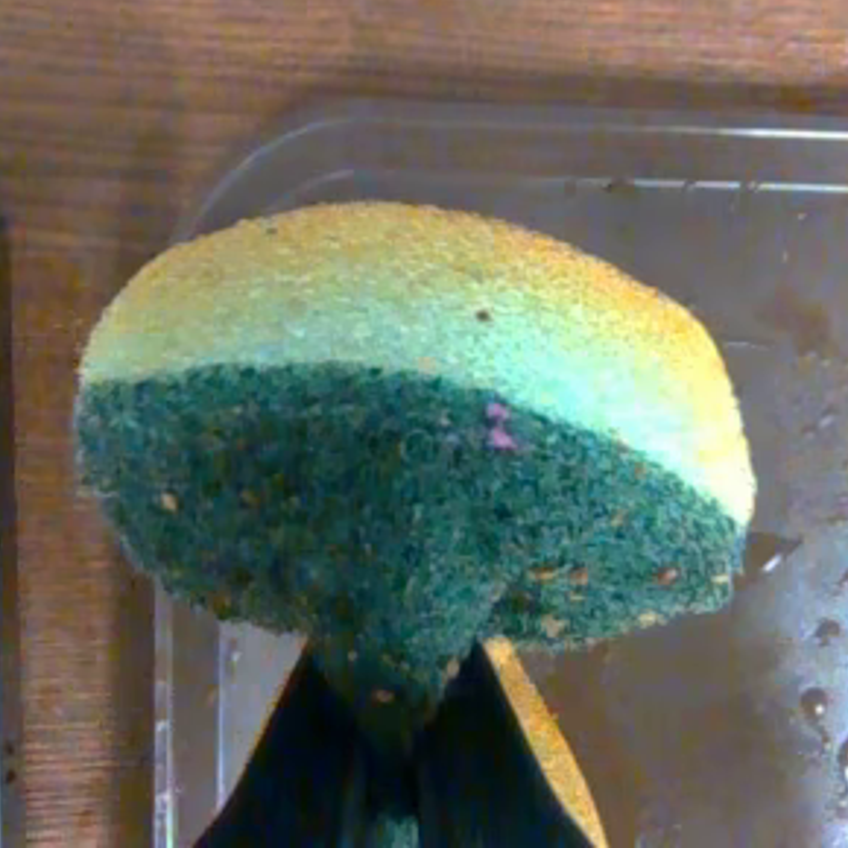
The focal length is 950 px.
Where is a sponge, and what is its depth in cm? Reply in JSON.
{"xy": [416, 454], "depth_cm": 6.9}
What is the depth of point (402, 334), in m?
0.069
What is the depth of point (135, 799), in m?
0.226
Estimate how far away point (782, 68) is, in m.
0.246
